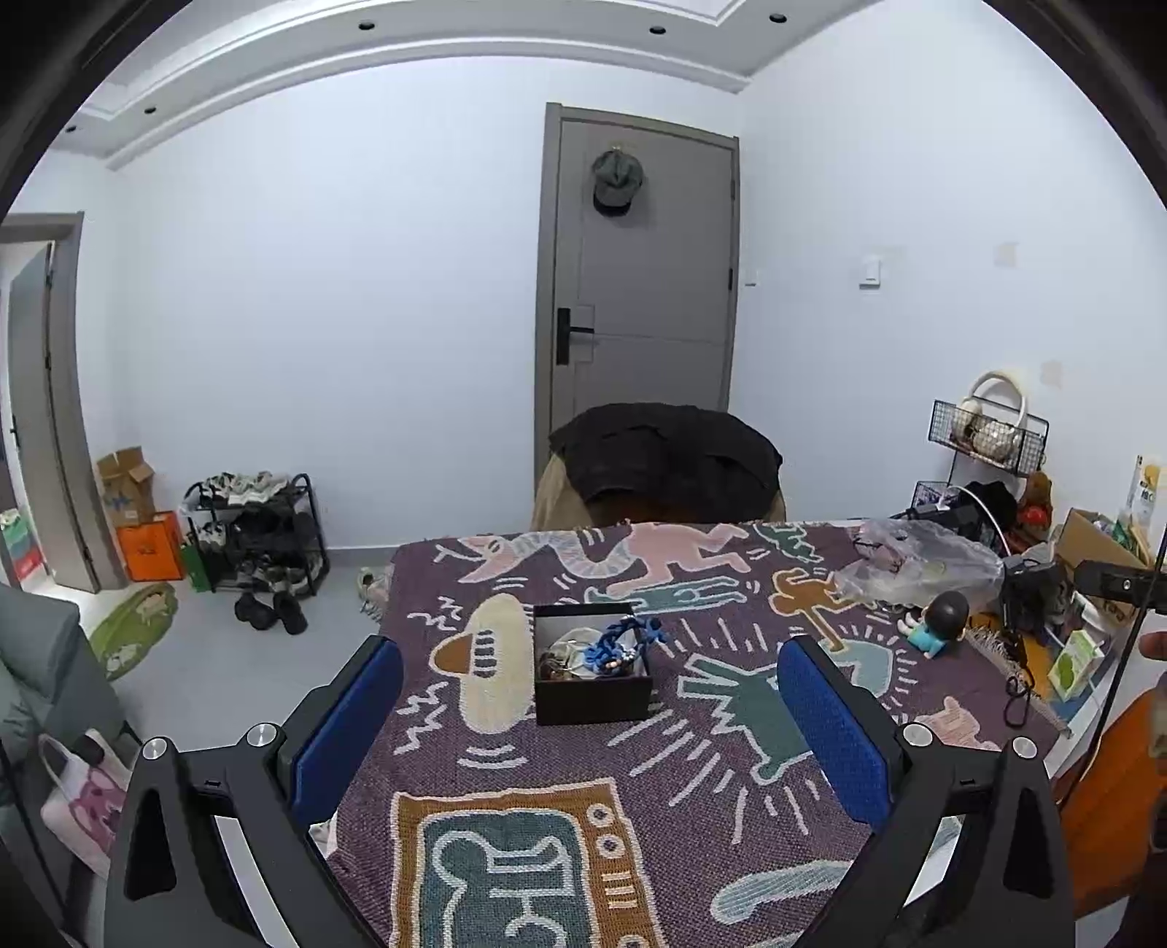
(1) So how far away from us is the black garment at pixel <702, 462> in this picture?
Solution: 89.8 cm.
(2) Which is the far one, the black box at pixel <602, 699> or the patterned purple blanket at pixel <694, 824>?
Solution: The black box is further.
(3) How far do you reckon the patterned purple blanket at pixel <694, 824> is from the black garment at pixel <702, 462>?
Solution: Around 72.0 cm.
